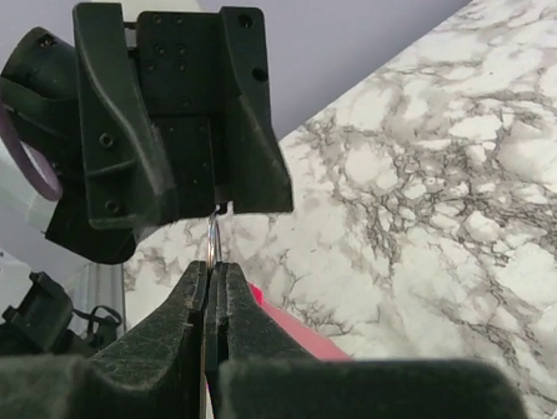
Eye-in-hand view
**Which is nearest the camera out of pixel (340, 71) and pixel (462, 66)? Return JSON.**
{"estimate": "pixel (462, 66)"}

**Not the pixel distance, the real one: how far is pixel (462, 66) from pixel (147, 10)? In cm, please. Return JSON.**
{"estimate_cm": 50.4}

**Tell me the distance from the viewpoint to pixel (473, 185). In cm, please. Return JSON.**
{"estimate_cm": 46.3}

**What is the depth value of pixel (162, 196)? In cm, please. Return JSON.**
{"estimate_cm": 15.4}

